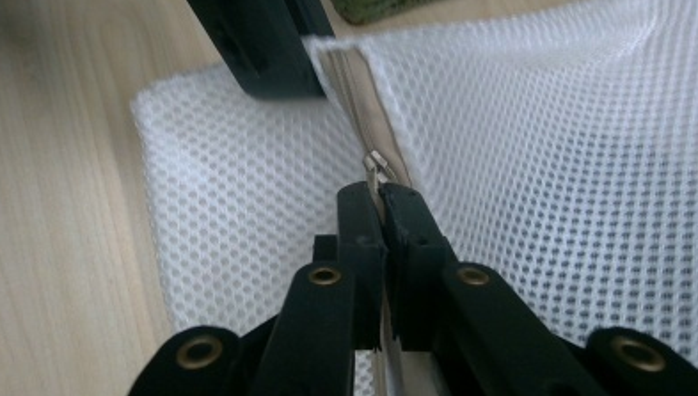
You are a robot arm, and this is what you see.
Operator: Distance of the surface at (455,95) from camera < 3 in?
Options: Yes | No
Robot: No
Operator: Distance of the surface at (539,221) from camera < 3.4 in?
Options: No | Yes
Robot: No
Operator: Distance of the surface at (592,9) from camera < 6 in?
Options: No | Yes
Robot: No
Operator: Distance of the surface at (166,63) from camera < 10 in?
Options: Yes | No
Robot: Yes
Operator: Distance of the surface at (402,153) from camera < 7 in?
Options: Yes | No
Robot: Yes
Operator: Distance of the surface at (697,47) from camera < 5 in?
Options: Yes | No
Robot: No
